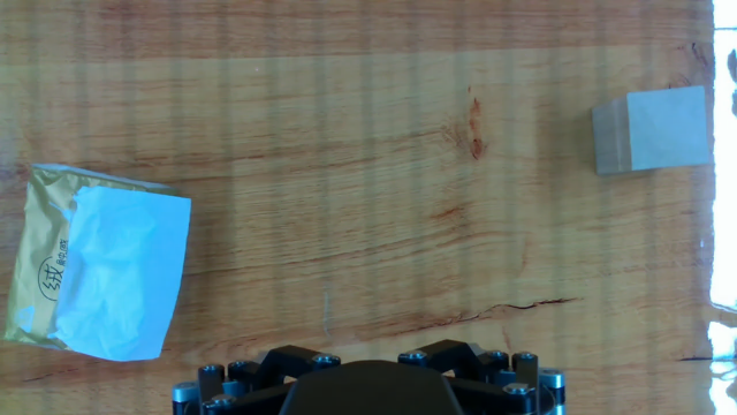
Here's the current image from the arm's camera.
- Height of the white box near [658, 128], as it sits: 0.06 m
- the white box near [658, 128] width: 0.06 m
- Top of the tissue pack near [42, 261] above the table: 0.07 m
